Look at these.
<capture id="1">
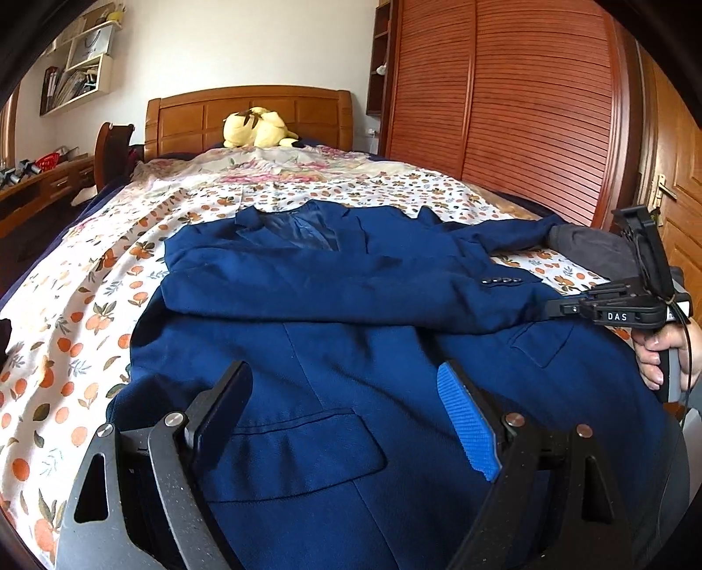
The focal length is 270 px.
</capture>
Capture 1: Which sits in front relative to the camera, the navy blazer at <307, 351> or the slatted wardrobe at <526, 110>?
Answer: the navy blazer
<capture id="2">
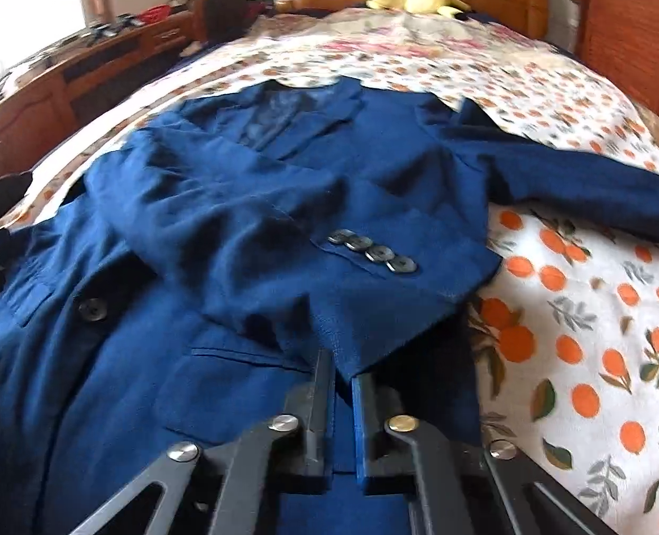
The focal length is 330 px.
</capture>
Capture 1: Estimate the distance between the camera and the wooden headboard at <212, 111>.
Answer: 130.3 centimeters
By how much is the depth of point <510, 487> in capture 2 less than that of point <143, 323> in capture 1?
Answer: 15.0 centimeters
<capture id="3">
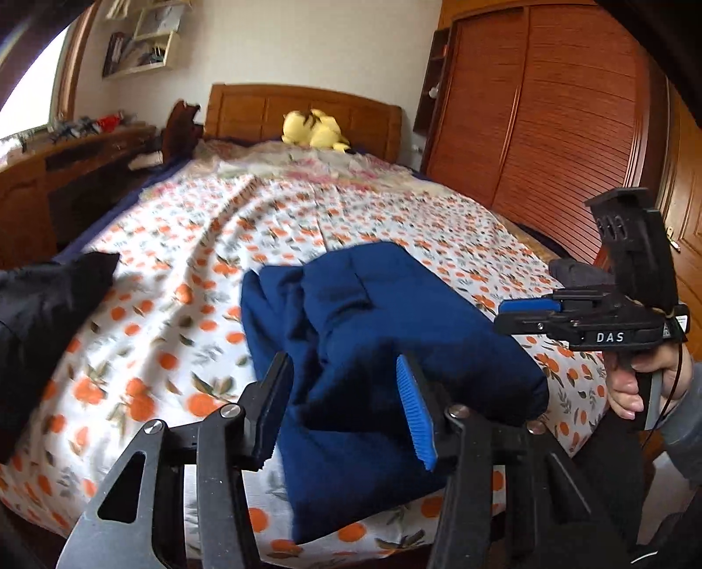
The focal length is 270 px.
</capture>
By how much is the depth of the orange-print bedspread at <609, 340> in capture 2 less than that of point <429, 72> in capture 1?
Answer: 87.4 centimeters
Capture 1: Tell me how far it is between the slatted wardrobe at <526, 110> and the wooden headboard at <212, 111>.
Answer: 173.6 centimeters
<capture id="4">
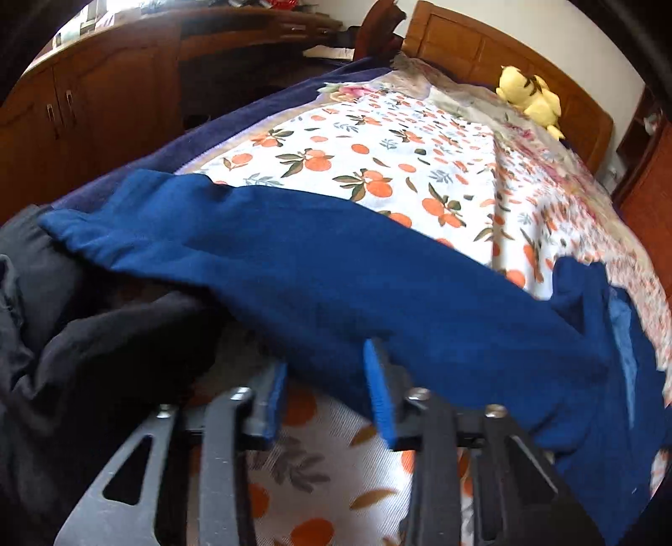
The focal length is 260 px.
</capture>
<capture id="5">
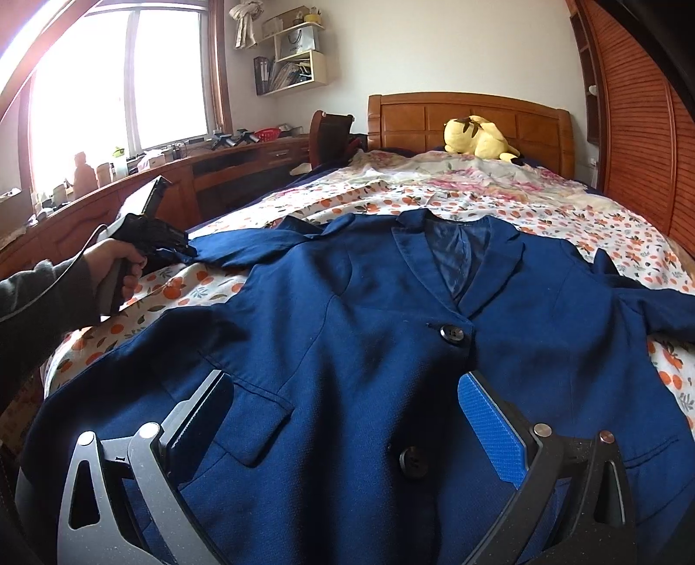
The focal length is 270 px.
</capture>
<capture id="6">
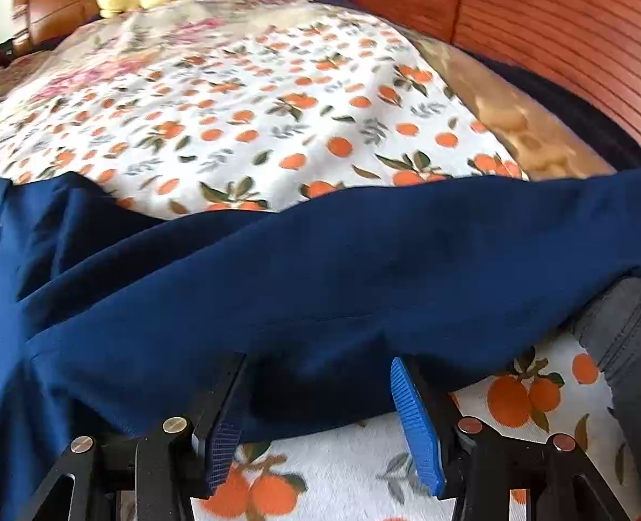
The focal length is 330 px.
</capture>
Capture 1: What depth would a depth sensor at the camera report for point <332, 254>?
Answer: 32.6 centimeters
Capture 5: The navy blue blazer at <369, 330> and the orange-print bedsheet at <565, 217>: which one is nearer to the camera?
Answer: the navy blue blazer
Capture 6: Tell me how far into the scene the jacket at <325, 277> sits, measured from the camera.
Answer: 13.2 centimeters
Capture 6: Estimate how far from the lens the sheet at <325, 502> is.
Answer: 10.4 centimeters
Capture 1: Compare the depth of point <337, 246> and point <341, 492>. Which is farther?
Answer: point <337, 246>
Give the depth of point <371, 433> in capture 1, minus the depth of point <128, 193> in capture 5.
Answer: -62.7 centimeters
